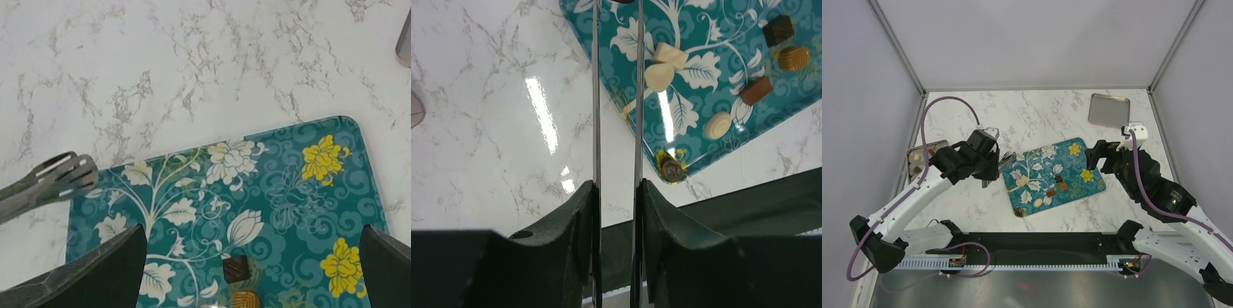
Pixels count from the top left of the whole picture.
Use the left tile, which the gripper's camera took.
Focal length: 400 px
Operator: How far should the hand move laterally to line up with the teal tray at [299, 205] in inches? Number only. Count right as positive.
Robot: 2.1
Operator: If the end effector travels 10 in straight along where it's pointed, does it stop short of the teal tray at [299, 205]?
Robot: no
